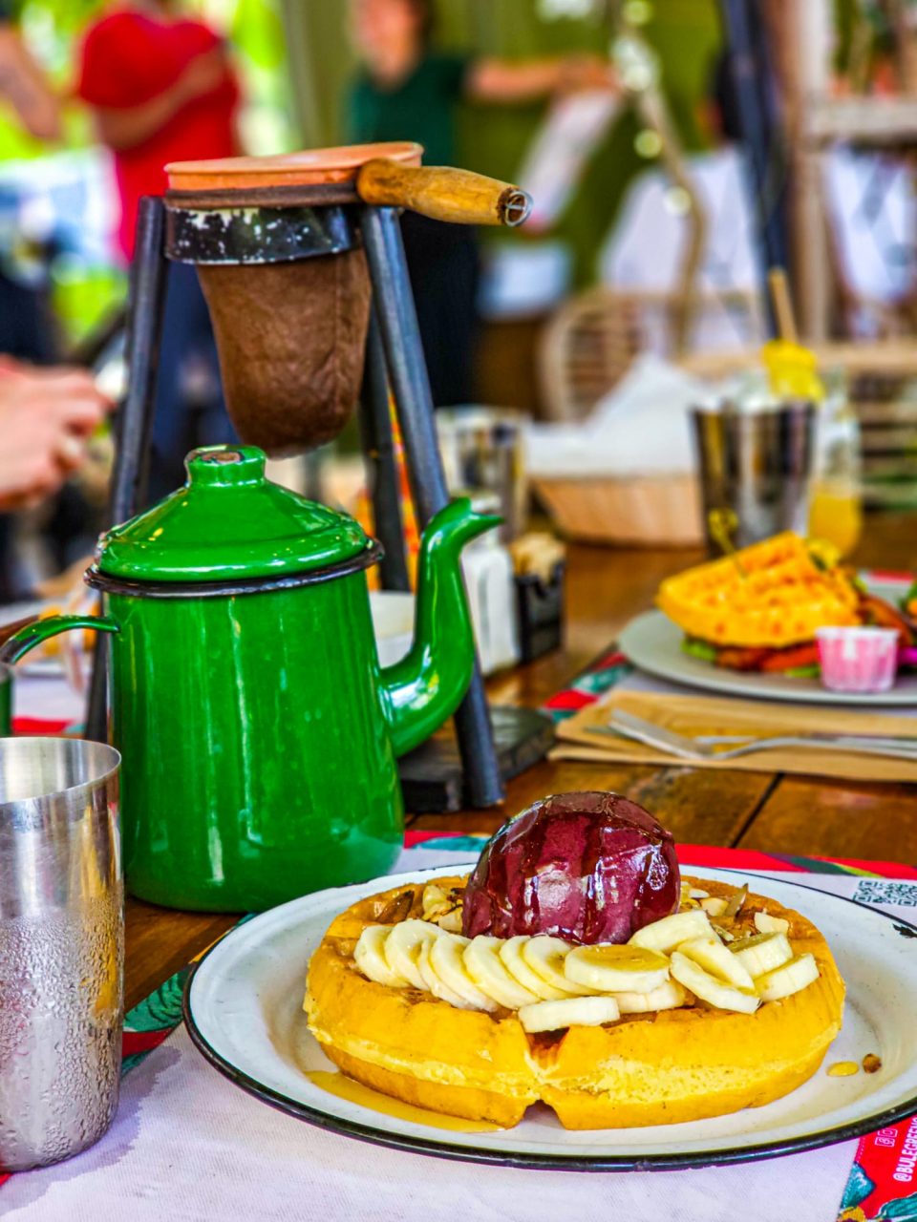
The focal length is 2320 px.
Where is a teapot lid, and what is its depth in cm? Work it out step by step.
Pixel: (229, 527)
Opposite edges: (99, 539), (356, 522)
Size in the image = √((356 − 99)² + (539 − 522)²) = 258 px
True size ≈ 9.7 cm
Depth = focal length × true size / size in the image = 2320 × 9.7 / 258 = 87.2 cm
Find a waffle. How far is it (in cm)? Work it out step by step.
Pixel: (572, 1055)
Opposite edges: (309, 1021), (825, 1051)
Size in the image = √((825 − 309)² + (1051 − 1021)²) = 517 px
True size ≈ 16.2 cm
Depth = focal length × true size / size in the image = 2320 × 16.2 / 517 = 72.7 cm
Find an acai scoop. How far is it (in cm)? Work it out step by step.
Pixel: (575, 872)
Opposite edges: (465, 891), (672, 852)
Size in the image = √((672 − 465)² + (891 − 852)²) = 211 px
True size ≈ 7.0 cm
Depth = focal length × true size / size in the image = 2320 × 7.0 / 211 = 77.0 cm
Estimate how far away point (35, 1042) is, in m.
0.723
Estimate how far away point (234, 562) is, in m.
0.864
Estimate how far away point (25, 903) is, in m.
0.719
